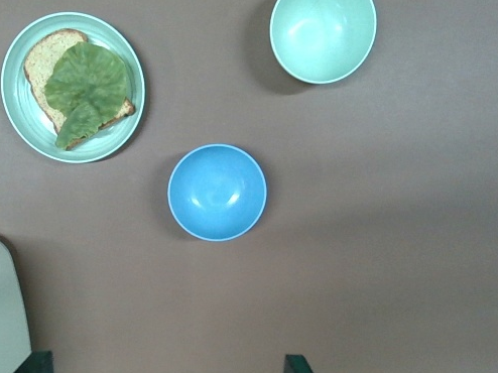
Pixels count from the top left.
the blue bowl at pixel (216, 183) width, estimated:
14 centimeters
